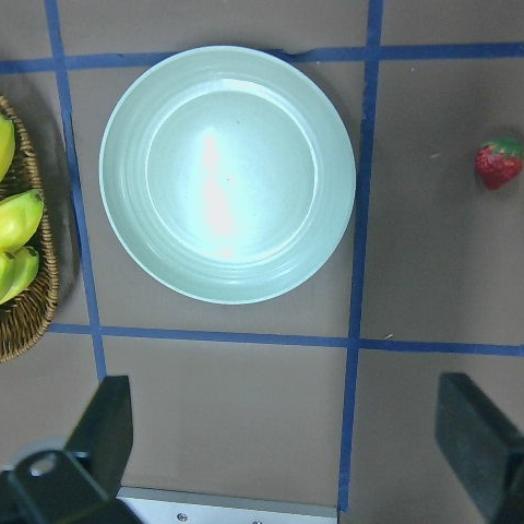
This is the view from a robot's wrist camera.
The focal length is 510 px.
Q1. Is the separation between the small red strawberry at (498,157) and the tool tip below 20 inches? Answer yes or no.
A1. yes

